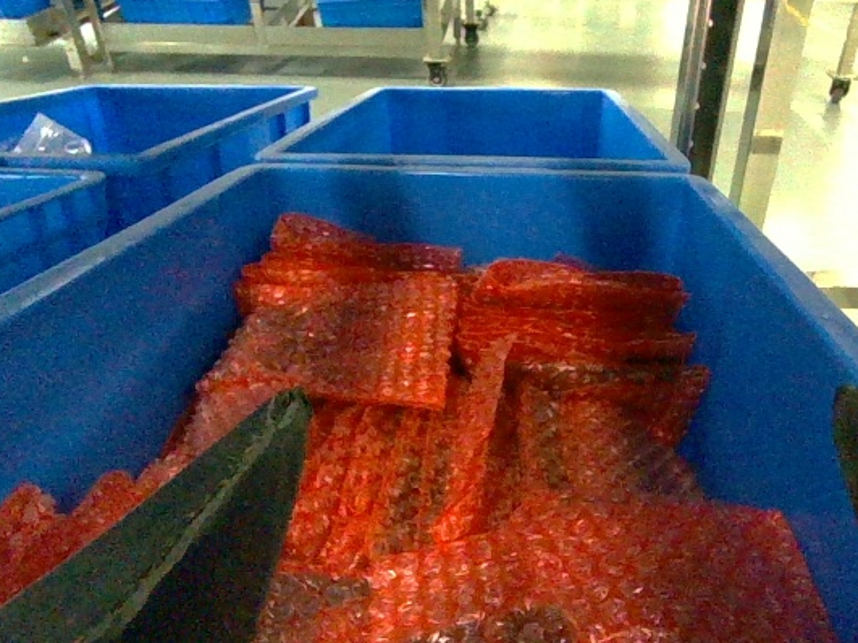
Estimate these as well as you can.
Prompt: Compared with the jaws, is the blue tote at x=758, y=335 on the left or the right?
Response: Right

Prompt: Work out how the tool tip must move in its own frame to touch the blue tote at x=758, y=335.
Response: 10.9 centimetres to the right, 11.3 centimetres down, 17.9 centimetres forward

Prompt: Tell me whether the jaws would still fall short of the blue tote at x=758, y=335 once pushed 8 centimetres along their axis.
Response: Yes

